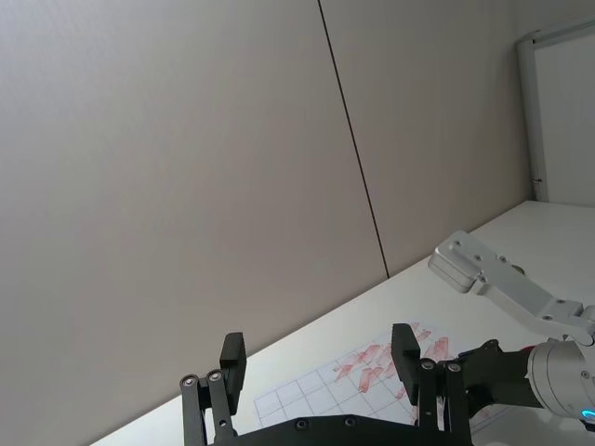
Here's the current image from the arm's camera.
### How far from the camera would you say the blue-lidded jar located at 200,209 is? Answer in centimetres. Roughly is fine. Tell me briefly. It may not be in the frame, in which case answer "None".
None

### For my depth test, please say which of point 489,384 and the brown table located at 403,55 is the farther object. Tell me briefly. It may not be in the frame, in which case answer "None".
None

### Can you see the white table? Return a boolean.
true

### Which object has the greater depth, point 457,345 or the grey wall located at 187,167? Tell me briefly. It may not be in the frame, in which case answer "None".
The more distant is the grey wall located at 187,167.

